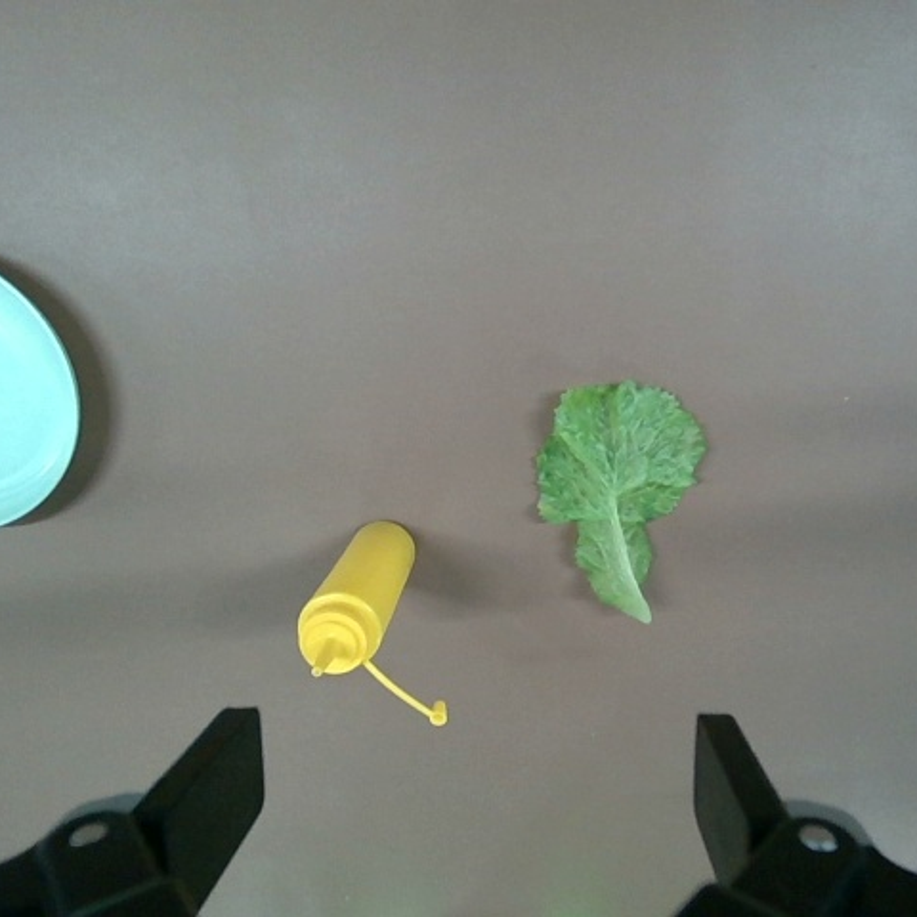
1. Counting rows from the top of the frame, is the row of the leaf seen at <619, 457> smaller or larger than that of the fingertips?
Smaller.
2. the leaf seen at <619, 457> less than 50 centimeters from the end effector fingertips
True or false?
True.
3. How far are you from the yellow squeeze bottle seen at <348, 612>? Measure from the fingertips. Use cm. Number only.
26.3
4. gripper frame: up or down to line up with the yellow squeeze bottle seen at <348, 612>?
down
